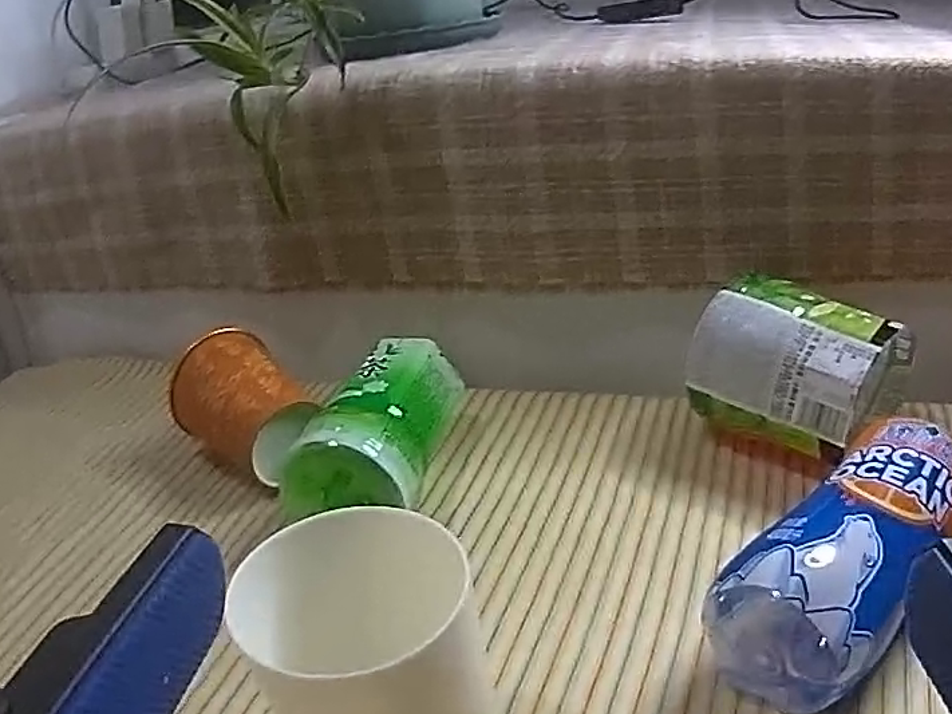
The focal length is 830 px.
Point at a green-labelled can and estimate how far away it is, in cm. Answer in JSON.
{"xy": [368, 445], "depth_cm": 35.4}
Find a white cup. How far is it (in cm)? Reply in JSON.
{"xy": [354, 614], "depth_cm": 26.0}
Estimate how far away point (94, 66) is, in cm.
71.3
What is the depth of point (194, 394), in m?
0.427
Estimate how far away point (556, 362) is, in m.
0.510
